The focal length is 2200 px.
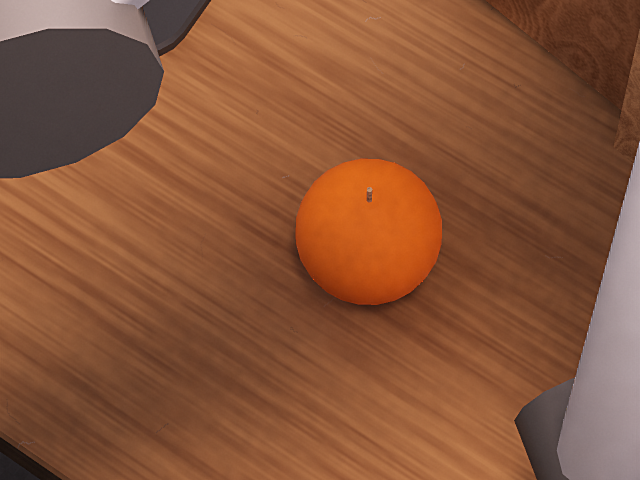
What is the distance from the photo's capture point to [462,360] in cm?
103.1

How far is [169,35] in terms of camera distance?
110.1 centimetres

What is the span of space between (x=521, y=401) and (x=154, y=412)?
0.17 meters

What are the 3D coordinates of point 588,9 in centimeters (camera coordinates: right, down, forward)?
(12.6, -10.9, 103.8)

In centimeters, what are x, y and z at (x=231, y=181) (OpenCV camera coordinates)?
(-4.3, -2.9, 107.5)

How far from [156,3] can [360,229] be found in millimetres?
191

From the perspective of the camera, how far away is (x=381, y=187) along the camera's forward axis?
1.00 metres

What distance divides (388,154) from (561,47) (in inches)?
3.95

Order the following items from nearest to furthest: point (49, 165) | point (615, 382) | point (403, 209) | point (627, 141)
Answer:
1. point (49, 165)
2. point (615, 382)
3. point (403, 209)
4. point (627, 141)

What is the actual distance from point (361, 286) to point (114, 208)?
0.460 feet

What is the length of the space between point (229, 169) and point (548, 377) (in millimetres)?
187

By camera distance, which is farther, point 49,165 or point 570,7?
point 570,7

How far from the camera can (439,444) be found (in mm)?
1013

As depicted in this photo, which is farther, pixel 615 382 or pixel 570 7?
pixel 570 7

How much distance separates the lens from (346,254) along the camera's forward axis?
1.00 m

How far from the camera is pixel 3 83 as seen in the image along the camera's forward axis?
1.397 feet

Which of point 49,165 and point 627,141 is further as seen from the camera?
point 627,141

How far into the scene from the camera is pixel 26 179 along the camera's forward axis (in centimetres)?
107.7

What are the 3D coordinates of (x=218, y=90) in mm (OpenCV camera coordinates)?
(-51, -75, 1098)

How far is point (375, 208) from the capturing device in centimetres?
99.7

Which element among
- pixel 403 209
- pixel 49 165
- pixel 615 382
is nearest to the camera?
pixel 49 165

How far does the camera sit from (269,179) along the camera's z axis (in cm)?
107.5

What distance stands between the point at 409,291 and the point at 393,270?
0.082 feet
